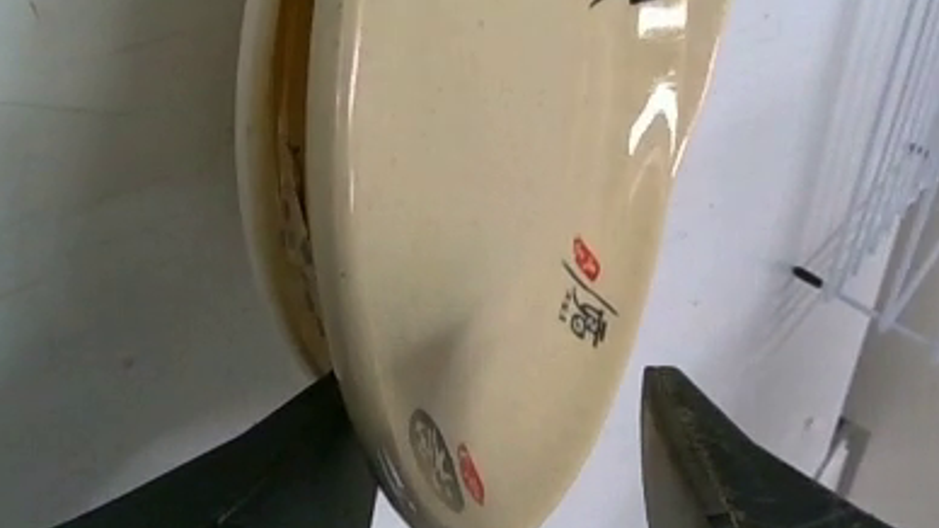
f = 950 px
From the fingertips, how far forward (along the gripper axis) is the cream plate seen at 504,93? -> 4.5cm
